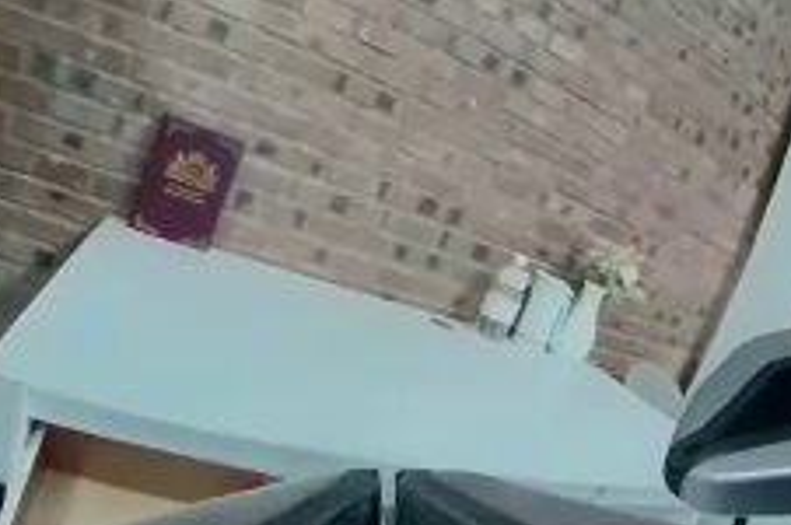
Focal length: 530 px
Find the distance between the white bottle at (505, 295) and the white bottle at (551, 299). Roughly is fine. About 5 inches, straight-line.
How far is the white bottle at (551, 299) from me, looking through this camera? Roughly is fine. 47 inches from the camera.
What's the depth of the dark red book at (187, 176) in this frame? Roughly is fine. Approximately 37 inches.
